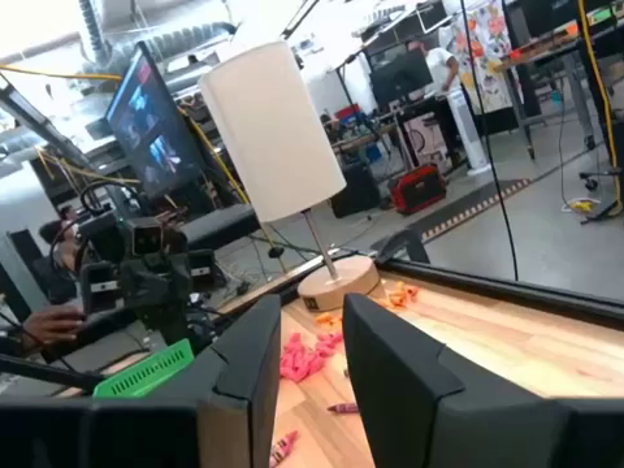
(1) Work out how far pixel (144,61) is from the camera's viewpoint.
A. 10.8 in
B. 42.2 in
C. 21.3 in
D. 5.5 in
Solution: B.
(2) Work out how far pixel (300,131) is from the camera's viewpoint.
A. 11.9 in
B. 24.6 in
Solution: B.
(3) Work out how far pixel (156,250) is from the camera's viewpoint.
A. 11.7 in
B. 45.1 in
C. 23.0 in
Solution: C.
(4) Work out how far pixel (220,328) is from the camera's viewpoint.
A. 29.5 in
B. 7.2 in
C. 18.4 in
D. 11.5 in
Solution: A.
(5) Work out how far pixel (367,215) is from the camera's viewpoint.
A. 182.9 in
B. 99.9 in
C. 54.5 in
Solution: A.
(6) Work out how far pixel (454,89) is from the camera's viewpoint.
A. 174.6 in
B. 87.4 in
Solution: A.
